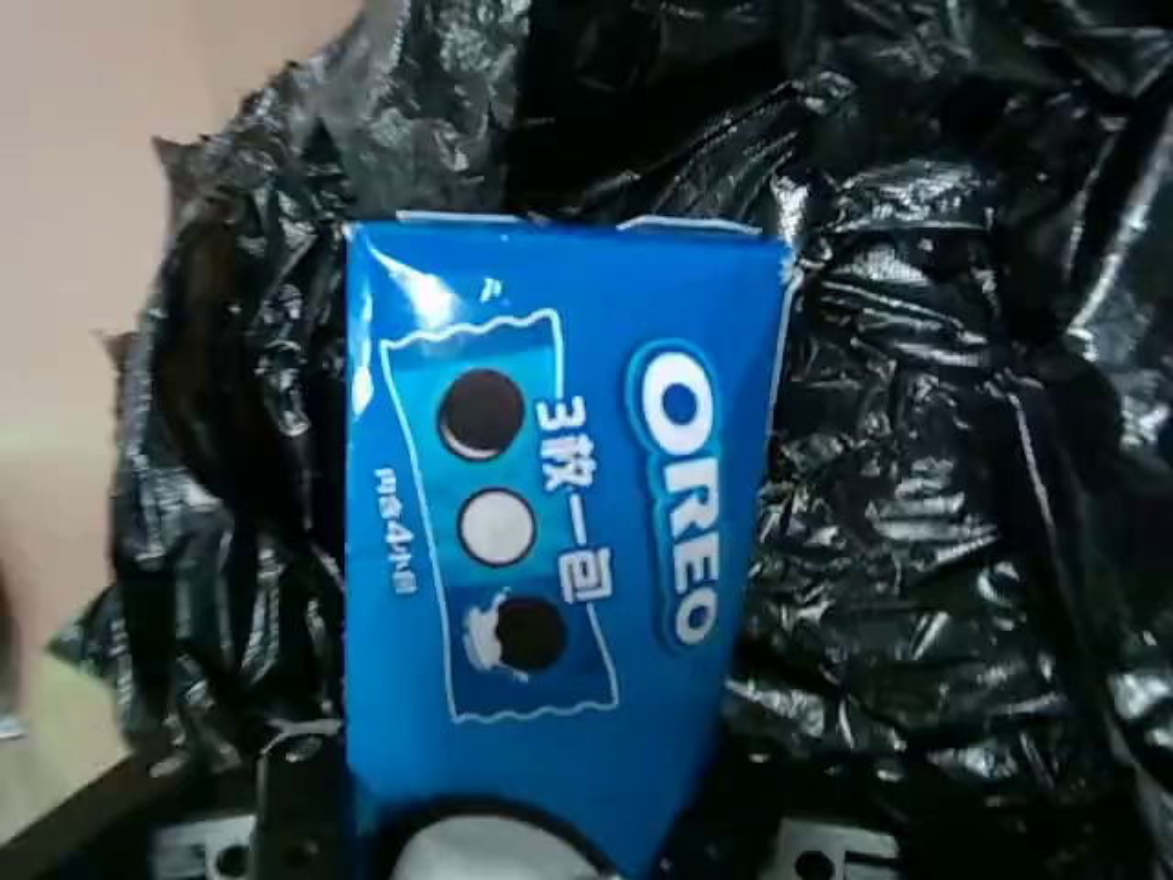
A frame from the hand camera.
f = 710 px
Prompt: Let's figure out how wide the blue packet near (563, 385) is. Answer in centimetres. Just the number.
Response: 5.3

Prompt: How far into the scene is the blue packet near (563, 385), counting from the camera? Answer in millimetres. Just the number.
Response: 85

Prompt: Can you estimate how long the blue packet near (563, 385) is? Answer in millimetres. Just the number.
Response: 77

